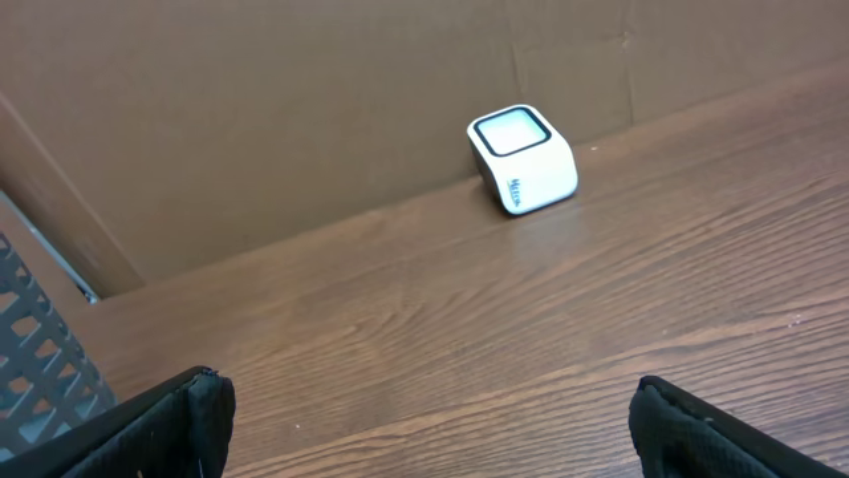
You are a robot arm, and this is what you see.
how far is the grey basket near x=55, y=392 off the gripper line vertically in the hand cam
Down: 13.8 cm.
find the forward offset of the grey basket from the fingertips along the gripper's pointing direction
13.4 cm.
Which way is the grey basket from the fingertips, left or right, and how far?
Left: 24.0 cm.
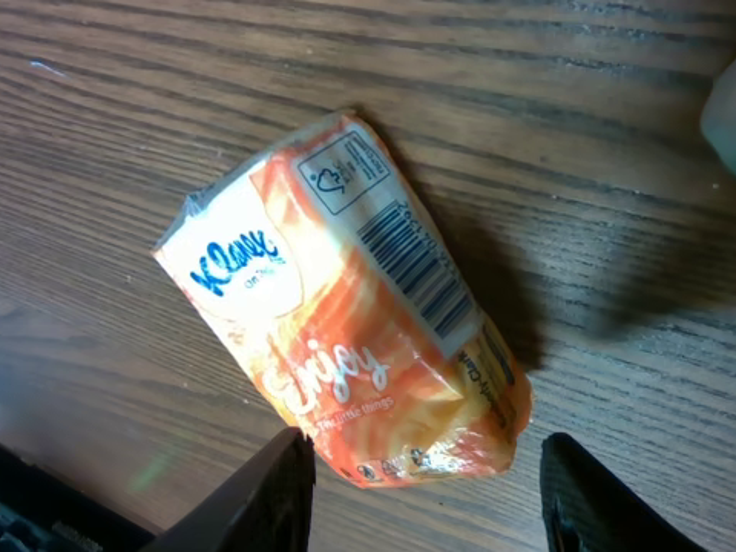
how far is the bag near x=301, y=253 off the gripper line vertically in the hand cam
Up: 3.7 cm.
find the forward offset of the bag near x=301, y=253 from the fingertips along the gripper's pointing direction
1.2 cm.
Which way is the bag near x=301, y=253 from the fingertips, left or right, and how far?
Left: 2.5 cm.
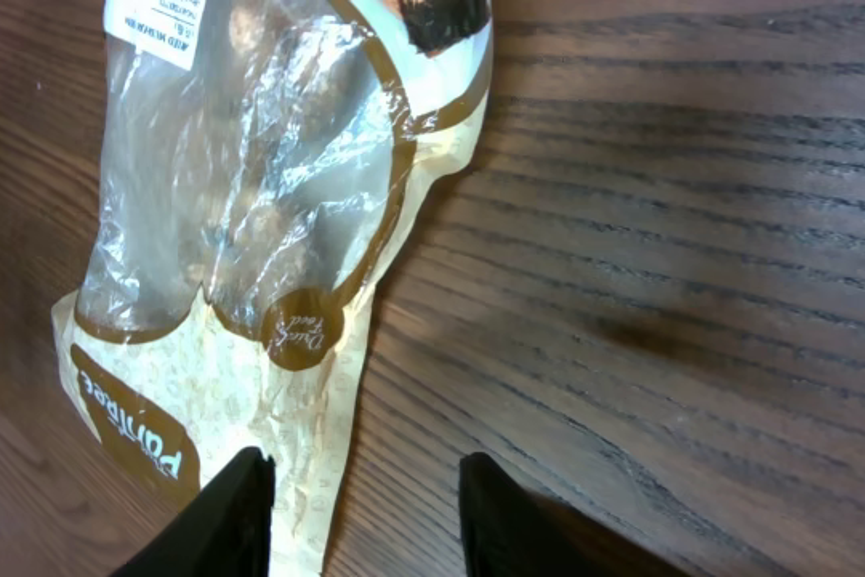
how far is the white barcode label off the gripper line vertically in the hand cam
Up: 7.8 cm.
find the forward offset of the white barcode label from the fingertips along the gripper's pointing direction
8.5 cm.
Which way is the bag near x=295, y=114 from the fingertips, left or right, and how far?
Left: 2.1 cm.
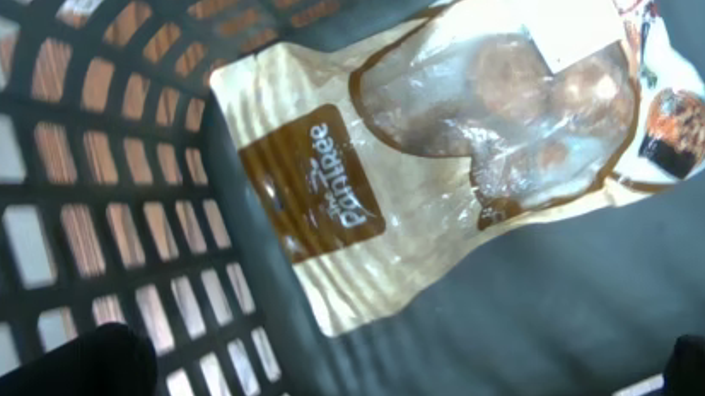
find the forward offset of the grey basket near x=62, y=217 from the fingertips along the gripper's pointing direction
9.3 cm.
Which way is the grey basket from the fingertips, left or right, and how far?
Left: 11.8 cm.
